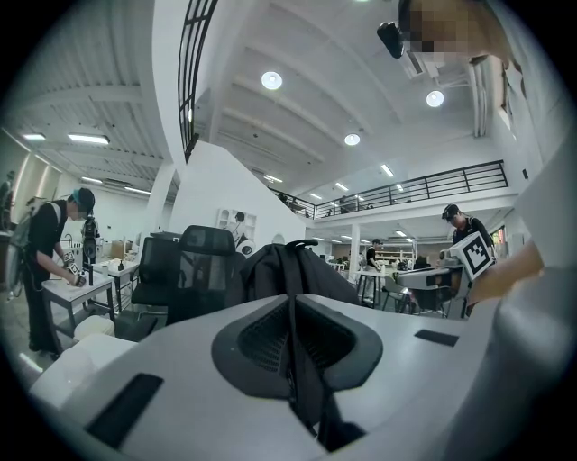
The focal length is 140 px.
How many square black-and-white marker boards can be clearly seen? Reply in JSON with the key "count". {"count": 1}
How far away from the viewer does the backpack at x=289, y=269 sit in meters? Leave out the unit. 0.22
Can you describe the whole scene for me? This is a fisheye view of a bright, white workshop-like room with a high ceiling, round and strip lights, and an upper level with black railings. People are standing at tables around the room, and there are black office chairs nearby. In the foreground, a pale gripper with dark pads is in front of a black fabric item.
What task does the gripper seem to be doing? It seems to be gripping or handling a black fabric bag.
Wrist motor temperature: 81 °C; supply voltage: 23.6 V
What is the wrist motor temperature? 81 °C
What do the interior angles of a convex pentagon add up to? They add up to 540 degrees.
